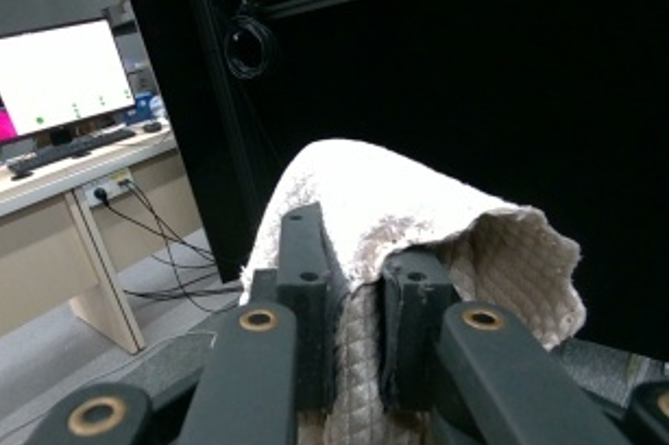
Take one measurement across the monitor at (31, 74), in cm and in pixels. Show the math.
Physical size ≈ 34.8 cm
Edges: (21, 34), (45, 131)
Size in pixels = √((45 − 21)² + (131 − 34)²) = 100 px
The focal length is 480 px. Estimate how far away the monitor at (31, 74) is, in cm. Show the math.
Distance from the camera = focal length × physical size ÷ size in pixels = 480 × 34.8 ÷ 100 = 167.0 cm
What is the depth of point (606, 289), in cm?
108.9
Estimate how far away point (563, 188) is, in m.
1.04
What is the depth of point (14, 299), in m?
1.47
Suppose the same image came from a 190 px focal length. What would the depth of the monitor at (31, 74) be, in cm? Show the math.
Distance from the camera = focal length × physical size ÷ size in pixels = 190 × 34.8 ÷ 100 = 66.1 cm
